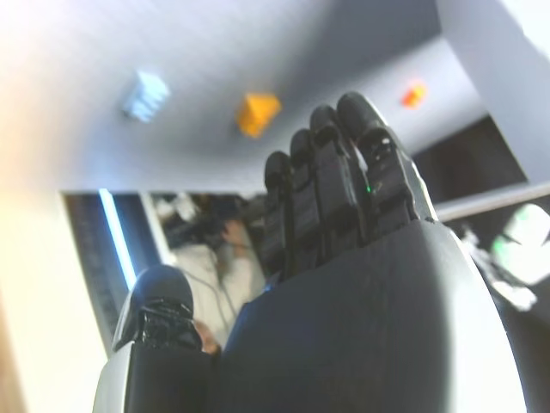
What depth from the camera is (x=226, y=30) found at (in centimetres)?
17.8

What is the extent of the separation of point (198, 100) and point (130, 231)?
1.351 feet

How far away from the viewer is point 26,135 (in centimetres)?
19.0

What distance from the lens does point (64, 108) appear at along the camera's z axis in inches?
7.22

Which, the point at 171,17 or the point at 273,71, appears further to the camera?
the point at 273,71

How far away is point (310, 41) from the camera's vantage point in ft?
0.71

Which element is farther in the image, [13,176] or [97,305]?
[97,305]

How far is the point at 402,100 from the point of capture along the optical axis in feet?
1.27

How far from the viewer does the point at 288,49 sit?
0.705 ft

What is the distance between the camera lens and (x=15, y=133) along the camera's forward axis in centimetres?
18.5

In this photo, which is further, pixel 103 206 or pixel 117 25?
pixel 103 206

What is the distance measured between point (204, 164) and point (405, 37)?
0.25 meters

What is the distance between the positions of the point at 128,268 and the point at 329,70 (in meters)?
0.47

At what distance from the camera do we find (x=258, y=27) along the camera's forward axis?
7.29 inches

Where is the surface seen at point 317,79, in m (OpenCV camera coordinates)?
(0.022, -0.132, 0.266)

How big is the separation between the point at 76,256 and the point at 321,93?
45.1cm

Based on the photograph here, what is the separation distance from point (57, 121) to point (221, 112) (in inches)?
4.74

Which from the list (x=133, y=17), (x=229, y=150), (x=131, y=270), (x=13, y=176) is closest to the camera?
(x=133, y=17)

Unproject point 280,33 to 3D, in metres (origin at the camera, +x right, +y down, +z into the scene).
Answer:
(-0.009, -0.130, 0.197)

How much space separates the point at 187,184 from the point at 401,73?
0.958 feet

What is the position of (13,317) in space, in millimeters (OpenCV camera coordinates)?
(-389, 135, 381)

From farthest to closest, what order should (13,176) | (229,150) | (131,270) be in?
1. (131,270)
2. (229,150)
3. (13,176)

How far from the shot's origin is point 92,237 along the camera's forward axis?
18.67 inches
